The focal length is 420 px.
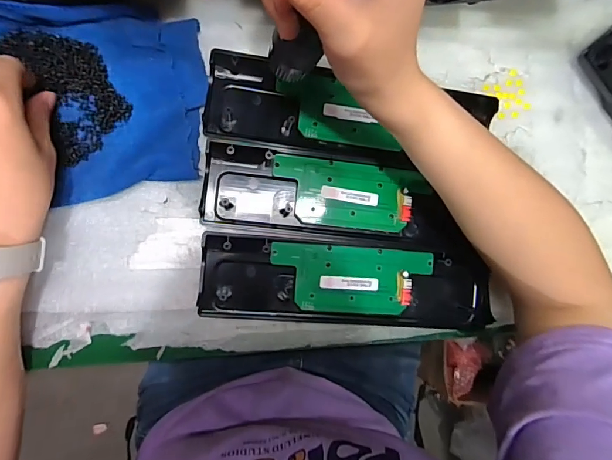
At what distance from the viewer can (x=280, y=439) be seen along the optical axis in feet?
1.09

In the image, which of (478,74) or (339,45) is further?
(478,74)

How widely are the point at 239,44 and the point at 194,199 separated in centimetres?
13.5

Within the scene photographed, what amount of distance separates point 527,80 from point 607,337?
24.0 centimetres

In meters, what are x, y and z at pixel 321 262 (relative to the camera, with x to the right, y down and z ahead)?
(0.013, 0.027, 0.347)

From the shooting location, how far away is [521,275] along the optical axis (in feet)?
0.96

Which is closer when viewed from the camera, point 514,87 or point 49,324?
point 49,324

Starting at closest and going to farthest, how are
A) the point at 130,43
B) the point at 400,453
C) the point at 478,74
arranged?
the point at 400,453
the point at 130,43
the point at 478,74

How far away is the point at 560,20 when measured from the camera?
0.40m

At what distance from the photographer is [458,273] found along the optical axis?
0.37 metres

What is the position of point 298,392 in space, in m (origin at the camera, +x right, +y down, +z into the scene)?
(-0.009, 0.177, 0.457)

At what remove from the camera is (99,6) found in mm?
324

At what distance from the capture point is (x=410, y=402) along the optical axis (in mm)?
575

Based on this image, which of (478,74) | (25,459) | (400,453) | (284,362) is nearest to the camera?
(400,453)

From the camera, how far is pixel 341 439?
312 millimetres

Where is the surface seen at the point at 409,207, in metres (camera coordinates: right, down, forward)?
(0.087, -0.018, 0.353)

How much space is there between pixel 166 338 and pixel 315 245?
0.468ft

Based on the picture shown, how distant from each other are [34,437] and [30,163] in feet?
3.76

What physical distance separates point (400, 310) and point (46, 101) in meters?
0.32

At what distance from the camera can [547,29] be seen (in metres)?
0.40

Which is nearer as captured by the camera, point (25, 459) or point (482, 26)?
point (482, 26)

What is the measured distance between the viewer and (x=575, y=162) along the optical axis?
393mm

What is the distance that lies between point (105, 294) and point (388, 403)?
1.258 feet
